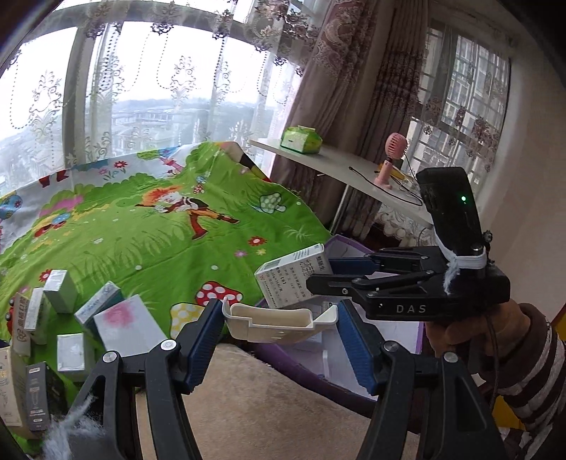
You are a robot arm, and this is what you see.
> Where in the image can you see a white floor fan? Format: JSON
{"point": null}
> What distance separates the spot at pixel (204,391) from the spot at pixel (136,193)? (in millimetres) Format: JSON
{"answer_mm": 507}
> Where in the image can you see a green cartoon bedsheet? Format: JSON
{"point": [142, 230]}
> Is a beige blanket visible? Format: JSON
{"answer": true}
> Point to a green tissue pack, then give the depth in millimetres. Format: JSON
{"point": [301, 140], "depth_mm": 668}
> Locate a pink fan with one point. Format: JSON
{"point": [391, 156]}
